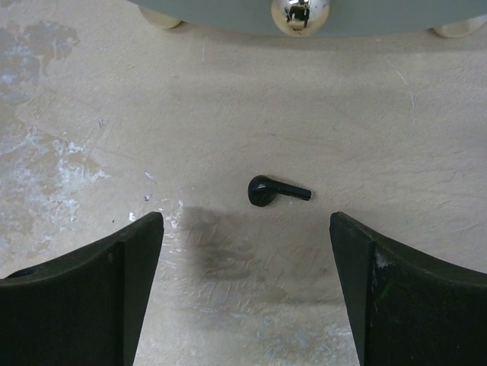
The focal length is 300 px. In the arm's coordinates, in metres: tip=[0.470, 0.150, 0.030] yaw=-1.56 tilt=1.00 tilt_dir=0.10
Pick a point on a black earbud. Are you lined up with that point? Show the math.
Black earbud: at (264, 188)
Going straight down, the gripper lands at: (250, 218)
Error right in the image ≈ 0.009 m
Error up in the image ≈ 0.015 m
Image right, in the arm's axes = (cos(yaw), sin(yaw)) = (cos(-1.56), sin(-1.56)) = (0.011, -1.000)
Image up, in the arm's axes = (-sin(yaw), cos(yaw)) = (1.000, 0.011)
Move = error right × image right + error up × image up = 0.009 × (0.011, -1.000) + 0.015 × (1.000, 0.011) = (0.015, -0.009) m
New position = tip + move = (0.470, 0.150) + (0.015, -0.009) = (0.485, 0.141) m
Distance to move = √(0.015² + (-0.009)²) = 0.017 m
Lined up (within 0.02 m)? 0.017 < 0.02, so yes
